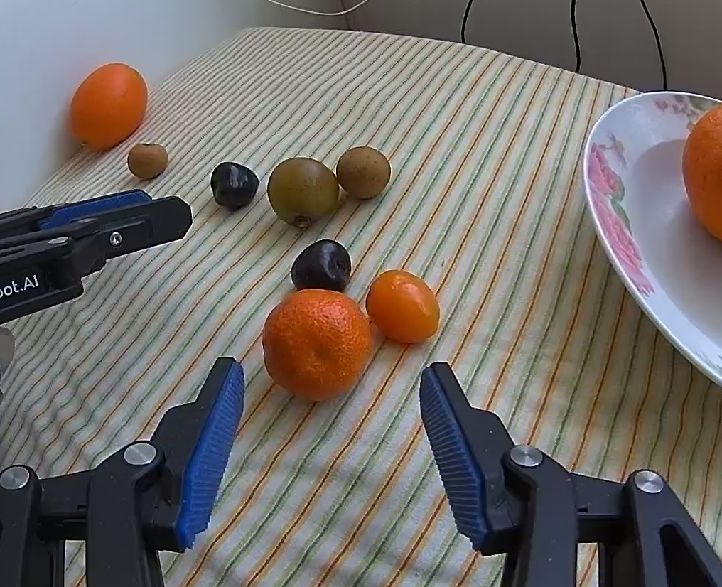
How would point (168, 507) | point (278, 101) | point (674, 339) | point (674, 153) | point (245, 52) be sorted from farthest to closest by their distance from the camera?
point (245, 52) > point (278, 101) > point (674, 153) > point (674, 339) > point (168, 507)

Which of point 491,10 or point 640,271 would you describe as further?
point 491,10

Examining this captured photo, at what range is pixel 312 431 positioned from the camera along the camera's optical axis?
0.147 m

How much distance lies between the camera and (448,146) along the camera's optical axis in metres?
0.220

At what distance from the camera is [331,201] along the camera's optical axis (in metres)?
0.199

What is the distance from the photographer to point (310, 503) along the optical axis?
5.21 inches

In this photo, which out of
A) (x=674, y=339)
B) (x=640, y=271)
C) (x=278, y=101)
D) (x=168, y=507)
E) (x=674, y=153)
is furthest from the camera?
(x=278, y=101)

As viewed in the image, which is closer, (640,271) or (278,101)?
(640,271)

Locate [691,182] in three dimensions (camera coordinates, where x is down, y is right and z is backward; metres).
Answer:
(-0.042, 0.140, -0.140)

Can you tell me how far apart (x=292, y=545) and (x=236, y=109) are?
0.275m

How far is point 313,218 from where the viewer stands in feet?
0.650

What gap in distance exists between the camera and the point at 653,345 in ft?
0.465

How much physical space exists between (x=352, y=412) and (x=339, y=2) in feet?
1.766

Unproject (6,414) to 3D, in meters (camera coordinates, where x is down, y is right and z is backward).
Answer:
(0.068, -0.181, -0.165)

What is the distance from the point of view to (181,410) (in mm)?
90

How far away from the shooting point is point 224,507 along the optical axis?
0.134m

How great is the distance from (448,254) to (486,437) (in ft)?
0.347

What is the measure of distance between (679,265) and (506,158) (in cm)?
10.3

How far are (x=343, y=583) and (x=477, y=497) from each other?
0.233 feet

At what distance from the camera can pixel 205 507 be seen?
0.074 metres

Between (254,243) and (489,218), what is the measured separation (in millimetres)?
112

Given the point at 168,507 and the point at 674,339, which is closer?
the point at 168,507

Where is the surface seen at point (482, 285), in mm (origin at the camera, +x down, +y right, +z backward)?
(-3, 49, -171)
